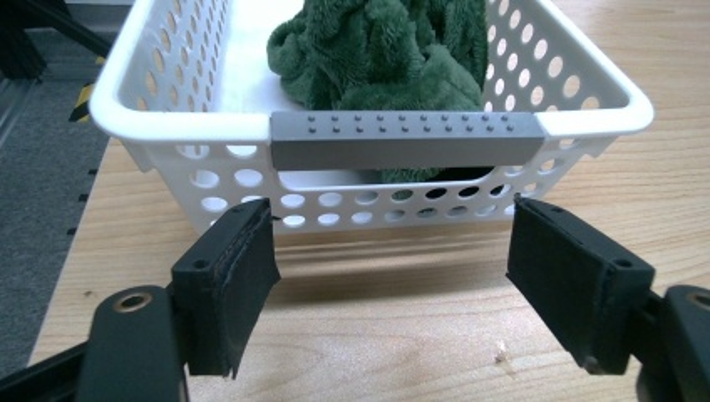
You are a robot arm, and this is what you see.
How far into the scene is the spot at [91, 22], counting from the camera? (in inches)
49.7 in or so.

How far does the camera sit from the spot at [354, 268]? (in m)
I'd estimate 0.160 m.

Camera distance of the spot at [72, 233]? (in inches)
Somewhere near 31.8 in.

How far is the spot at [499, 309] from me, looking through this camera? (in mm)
I'd say 154 mm.

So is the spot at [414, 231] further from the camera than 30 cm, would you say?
No.

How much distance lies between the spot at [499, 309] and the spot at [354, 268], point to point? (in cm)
About 6.4 cm.

